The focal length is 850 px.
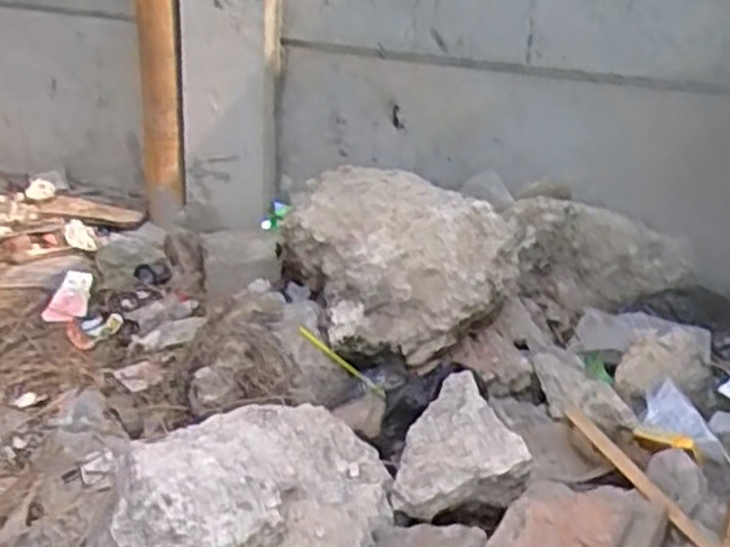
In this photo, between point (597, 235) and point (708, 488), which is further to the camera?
point (597, 235)

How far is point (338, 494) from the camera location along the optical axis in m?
0.993

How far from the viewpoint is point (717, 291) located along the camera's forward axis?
1.445 metres

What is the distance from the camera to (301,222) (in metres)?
1.338

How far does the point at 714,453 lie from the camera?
1.137 metres

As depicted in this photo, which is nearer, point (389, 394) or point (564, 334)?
point (389, 394)

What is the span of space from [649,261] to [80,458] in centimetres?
98.9

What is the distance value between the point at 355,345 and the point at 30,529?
48.5cm

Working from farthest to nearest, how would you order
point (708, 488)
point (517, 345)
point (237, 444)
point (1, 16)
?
point (1, 16), point (517, 345), point (708, 488), point (237, 444)

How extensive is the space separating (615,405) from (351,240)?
1.496 feet

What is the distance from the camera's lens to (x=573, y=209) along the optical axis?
1.505 m

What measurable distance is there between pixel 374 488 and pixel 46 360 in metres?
0.601

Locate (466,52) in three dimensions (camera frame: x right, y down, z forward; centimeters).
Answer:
(17.7, -38.4, 147.4)

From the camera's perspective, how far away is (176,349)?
135.5 cm

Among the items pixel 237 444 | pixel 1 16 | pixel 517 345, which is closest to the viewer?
pixel 237 444

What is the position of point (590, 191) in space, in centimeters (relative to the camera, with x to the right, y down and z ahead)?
(40.5, -14.8, 152.5)

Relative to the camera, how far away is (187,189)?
1.665 m

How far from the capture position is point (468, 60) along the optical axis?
1.483 metres

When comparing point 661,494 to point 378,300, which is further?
point 378,300

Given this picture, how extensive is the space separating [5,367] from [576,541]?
0.879 meters

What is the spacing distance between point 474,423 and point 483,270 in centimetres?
24.7

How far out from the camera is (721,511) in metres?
1.080

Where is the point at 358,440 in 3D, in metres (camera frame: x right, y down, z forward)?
(-0.008, 0.212, 1.079)
